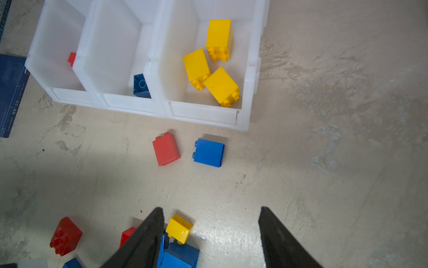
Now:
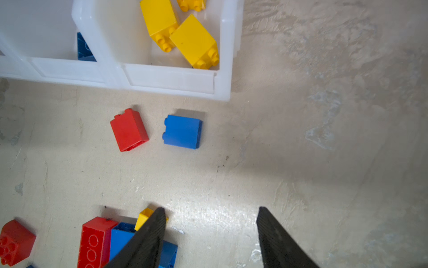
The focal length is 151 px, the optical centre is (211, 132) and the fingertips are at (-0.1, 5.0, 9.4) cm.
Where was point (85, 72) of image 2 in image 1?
[140, 105]
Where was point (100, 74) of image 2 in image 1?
[151, 107]
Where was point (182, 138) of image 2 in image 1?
[208, 158]
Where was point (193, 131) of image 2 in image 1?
[217, 153]
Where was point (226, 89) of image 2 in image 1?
[245, 122]
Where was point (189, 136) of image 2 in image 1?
[214, 157]
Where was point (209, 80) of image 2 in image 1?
[233, 116]
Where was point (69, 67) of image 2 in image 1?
[129, 101]
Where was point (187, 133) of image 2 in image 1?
[212, 154]
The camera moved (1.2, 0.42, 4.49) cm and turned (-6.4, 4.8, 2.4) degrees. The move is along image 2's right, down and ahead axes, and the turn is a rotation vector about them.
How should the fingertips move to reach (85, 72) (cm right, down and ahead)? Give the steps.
In image 1: (140, 105)
Lens distortion: small
Without the rotation = (140, 105) rotated by (6.4, -4.8, -2.4) degrees = (120, 89)
Disparity in x = 120 - 85 = 35 px
Pixels from centre = 120 - 211 = -91 px
Depth = (focal length * move right - pixels from centre * move ahead) / disparity = (151 * 1.2 - (-91) * 4.49) / 35 = (181.2 - (-408.59)) / 35 = 589.79 / 35 = 16.9 cm
Right of the camera ≈ -14.2 cm
Down from the camera ≈ -6.3 cm
Offset = (right, down, depth) - fingertips = (-14.2, -6.3, 16.9) - (-0.1, 5.0, 9.4) = (-14.1, -11.3, 7.5) cm
Between the fingers? no
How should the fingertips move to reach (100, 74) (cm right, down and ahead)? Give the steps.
In image 1: (151, 107)
Lens distortion: small
Without the rotation = (151, 107) rotated by (6.4, -4.8, -2.4) degrees = (133, 91)
Disparity in x = 133 - 100 = 33 px
Pixels from centre = 133 - 211 = -78 px
Depth = (focal length * move right - pixels from centre * move ahead) / disparity = (151 * 1.2 - (-78) * 4.49) / 33 = (181.2 - (-350.22)) / 33 = 531.42 / 33 = 16.1 cm
Right of the camera ≈ -11.8 cm
Down from the camera ≈ -5.7 cm
Offset = (right, down, depth) - fingertips = (-11.8, -5.7, 16.1) - (-0.1, 5.0, 9.4) = (-11.7, -10.7, 6.7) cm
Between the fingers? no
